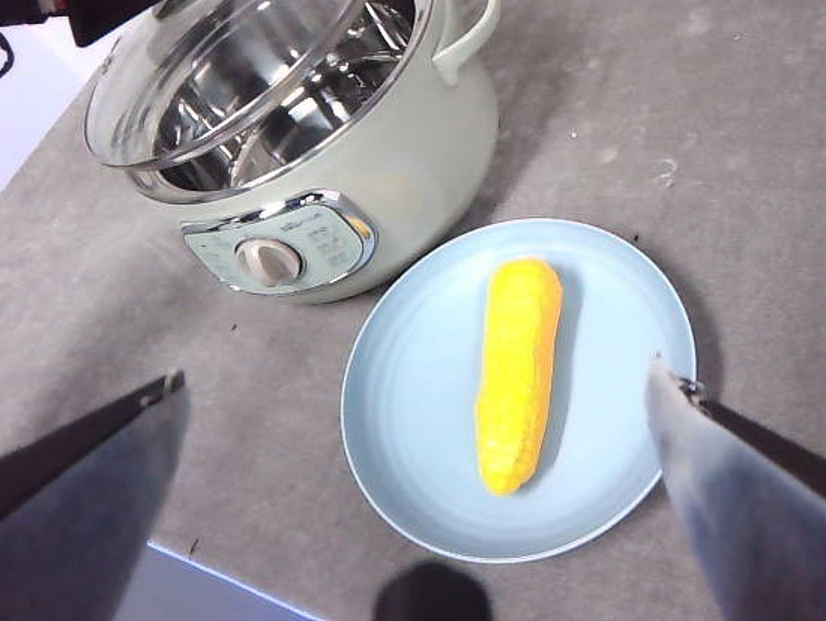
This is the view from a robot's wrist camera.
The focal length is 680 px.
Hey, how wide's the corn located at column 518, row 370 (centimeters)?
roughly 3.7 cm
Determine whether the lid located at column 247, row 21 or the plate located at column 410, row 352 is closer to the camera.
The plate sits closer.
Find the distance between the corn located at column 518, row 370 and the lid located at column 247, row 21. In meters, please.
~0.330 m
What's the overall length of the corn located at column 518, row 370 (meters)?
Estimated 0.129 m.
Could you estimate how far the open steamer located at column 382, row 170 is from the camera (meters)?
0.391 m from the camera.
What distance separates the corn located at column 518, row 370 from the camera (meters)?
Maybe 0.350 m.
